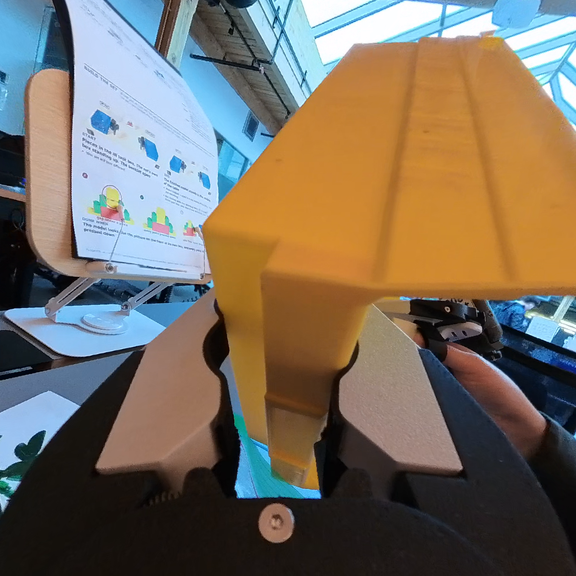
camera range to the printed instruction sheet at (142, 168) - 46.5 centimetres
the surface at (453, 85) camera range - 12.8 centimetres
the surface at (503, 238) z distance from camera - 6.8 centimetres
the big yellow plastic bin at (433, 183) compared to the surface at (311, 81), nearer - The big yellow plastic bin at (433, 183)
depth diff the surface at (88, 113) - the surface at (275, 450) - 24.8 centimetres
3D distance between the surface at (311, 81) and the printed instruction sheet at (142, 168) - 554.1 centimetres
